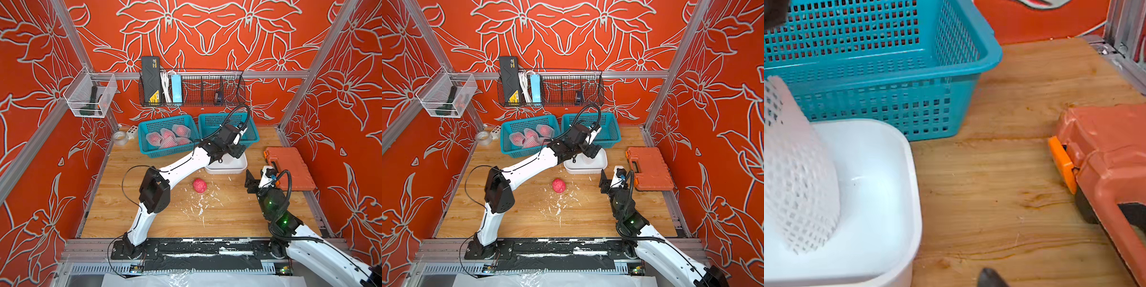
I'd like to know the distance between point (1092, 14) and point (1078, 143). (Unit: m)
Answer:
0.386 m
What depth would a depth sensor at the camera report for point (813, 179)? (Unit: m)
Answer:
0.304 m
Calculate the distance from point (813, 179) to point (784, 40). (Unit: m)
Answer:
0.321 m
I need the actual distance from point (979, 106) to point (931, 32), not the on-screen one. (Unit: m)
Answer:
0.154 m
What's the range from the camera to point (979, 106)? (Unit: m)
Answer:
0.489 m
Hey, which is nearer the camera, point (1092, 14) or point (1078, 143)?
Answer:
point (1078, 143)
